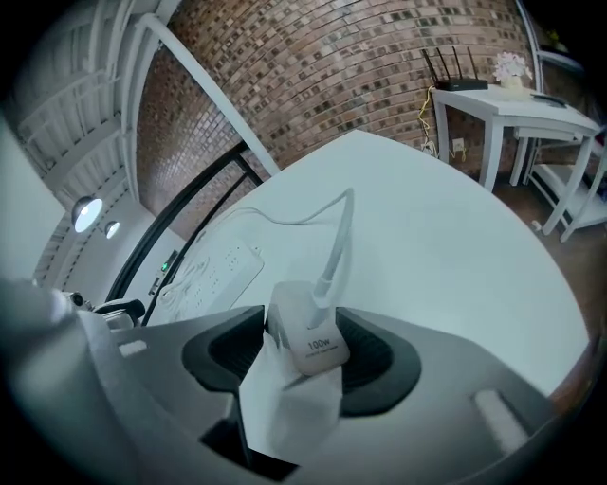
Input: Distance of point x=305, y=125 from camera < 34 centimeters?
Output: no
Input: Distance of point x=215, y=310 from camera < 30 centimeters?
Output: yes
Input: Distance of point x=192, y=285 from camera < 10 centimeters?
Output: no
